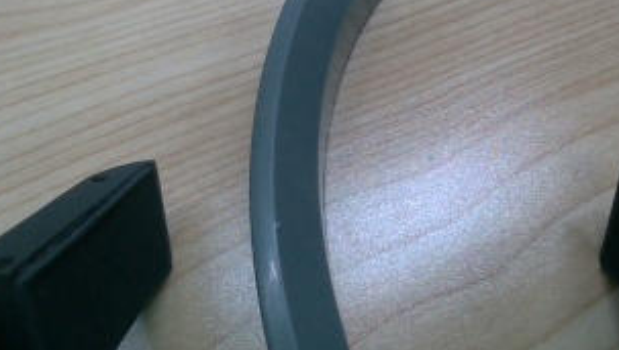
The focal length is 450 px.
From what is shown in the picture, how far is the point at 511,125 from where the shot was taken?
0.10 meters

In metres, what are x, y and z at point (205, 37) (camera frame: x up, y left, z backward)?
(0.037, 0.028, -0.123)

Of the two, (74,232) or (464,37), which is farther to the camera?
(464,37)

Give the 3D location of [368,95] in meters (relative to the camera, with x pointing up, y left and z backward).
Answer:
(0.020, -0.015, -0.112)

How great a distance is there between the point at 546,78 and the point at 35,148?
12.8 cm

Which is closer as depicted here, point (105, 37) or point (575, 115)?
point (575, 115)

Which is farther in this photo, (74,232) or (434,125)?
(434,125)

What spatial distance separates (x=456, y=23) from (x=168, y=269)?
96 mm

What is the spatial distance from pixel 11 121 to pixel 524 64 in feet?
0.43

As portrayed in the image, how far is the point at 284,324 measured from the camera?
0.07m

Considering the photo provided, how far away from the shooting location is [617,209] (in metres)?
0.08

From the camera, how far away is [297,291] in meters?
0.07

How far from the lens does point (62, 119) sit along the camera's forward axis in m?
0.12

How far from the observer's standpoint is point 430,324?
88 mm

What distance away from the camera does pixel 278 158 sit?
3.11 inches

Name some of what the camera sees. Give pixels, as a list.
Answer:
- ring (295, 195)

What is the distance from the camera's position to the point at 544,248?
9.2cm

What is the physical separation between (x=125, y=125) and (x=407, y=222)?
7.2 cm
